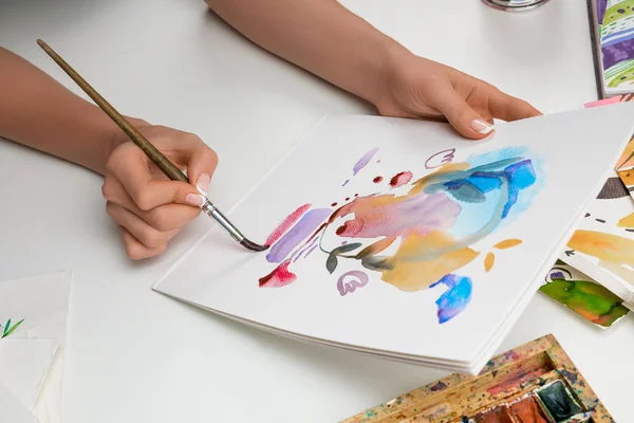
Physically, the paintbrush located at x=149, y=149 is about 19.0 centimeters in length.
